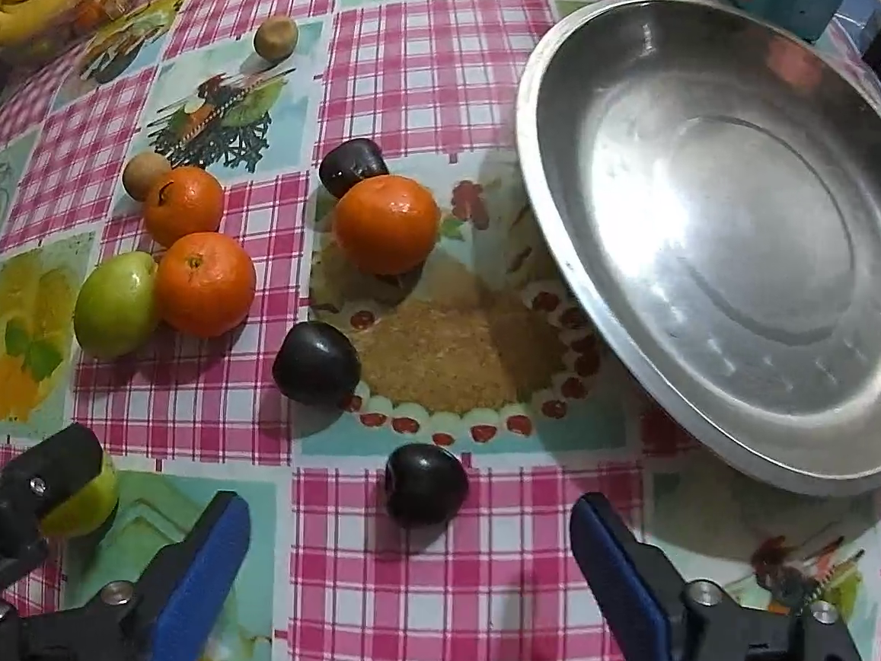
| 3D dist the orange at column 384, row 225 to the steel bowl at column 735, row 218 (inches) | 6 |
